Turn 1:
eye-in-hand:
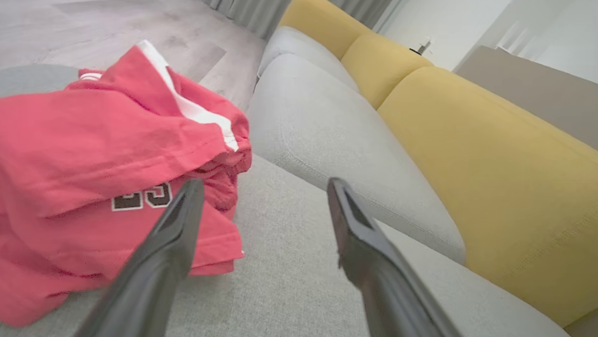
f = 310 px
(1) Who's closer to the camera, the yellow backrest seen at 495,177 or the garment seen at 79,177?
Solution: The garment, it seems.
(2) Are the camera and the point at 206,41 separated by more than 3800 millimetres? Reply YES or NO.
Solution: NO.
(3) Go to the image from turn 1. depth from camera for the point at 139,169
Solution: About 171 millimetres from the camera.
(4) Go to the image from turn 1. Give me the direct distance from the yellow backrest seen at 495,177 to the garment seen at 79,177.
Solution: It's about 976 millimetres.
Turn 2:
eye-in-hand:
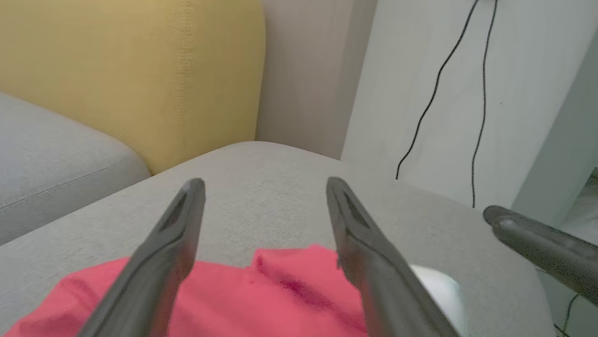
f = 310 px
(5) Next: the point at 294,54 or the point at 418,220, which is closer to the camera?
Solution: the point at 418,220
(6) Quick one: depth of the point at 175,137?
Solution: About 596 millimetres.
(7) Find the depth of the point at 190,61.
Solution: I'd estimate 545 millimetres.
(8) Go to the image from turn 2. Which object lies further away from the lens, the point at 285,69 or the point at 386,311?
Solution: Probably the point at 285,69.
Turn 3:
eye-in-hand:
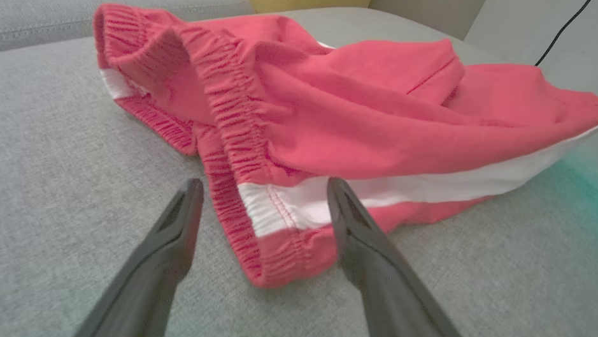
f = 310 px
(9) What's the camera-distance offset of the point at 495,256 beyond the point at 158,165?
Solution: Roughly 25 millimetres.
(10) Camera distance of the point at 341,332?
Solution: Roughly 124 millimetres from the viewpoint.
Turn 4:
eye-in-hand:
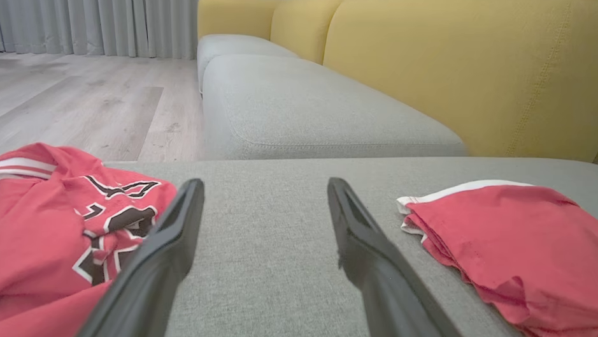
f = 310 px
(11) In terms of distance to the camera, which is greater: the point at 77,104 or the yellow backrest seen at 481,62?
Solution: Probably the point at 77,104.
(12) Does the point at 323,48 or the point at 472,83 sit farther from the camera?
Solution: The point at 323,48 is the farther one.
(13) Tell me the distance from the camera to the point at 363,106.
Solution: It's roughly 787 millimetres from the lens.
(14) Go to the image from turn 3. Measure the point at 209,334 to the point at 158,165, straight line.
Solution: It comes to 87 millimetres.
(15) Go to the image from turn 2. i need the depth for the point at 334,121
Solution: It's roughly 815 millimetres from the lens.
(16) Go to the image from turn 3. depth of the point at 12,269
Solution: About 104 millimetres.
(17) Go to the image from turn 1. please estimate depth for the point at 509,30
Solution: Around 1709 millimetres.
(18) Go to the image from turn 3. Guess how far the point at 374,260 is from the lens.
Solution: Close to 76 millimetres.
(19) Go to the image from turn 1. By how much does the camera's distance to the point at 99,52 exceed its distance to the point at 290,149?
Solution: About 531 millimetres.
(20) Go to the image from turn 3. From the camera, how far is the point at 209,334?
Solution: Somewhere near 109 millimetres.
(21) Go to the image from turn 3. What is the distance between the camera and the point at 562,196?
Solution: 246 millimetres from the camera.
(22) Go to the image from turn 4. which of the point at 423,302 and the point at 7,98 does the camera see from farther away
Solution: The point at 7,98, I'd say.
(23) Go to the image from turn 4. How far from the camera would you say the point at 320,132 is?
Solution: Somewhere near 640 millimetres.
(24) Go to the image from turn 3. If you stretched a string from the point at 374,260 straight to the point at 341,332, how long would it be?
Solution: 65 millimetres or so.
